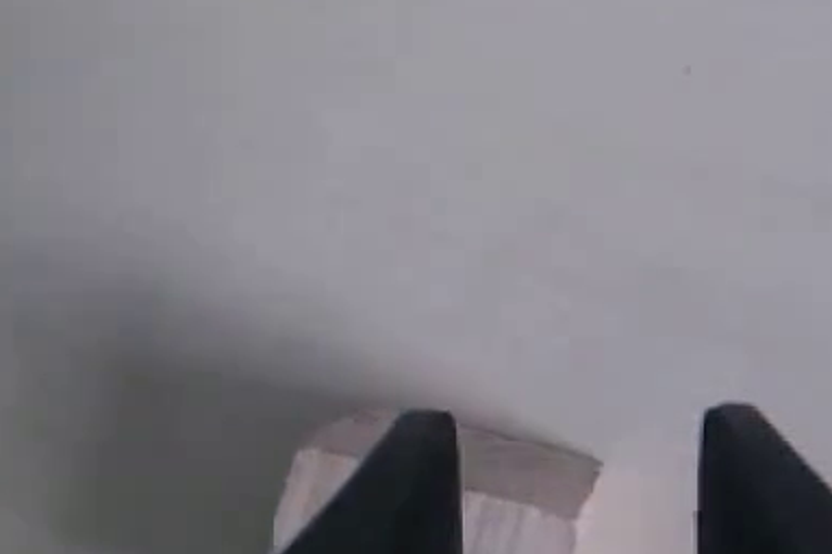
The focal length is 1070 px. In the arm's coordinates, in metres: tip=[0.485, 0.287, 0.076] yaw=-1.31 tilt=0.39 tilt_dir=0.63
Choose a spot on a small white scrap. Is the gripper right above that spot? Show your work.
Small white scrap: pixel (528, 492)
Where the gripper would land: (636, 355)
Gap right in the image: about -0.015 m
Gap up in the image: about -0.017 m
Image right, in the arm's axes = (cos(yaw), sin(yaw)) = (cos(-1.31), sin(-1.31)) = (0.258, -0.966)
Image up, in the arm's axes = (-sin(yaw), cos(yaw)) = (0.966, 0.258)
Move = gap right * image right + gap up * image up = -0.015 * (0.258, -0.966) + (-0.017) * (0.966, 0.258) = (-0.020, 0.010) m
New position = tip + move = (0.485, 0.287) + (-0.020, 0.010) = (0.465, 0.297) m
Length of the move = sqrt((-0.020)^2 + 0.010^2) = 0.022 m
Lined up (within 0.02 m)? 0.022 >= 0.02, so no
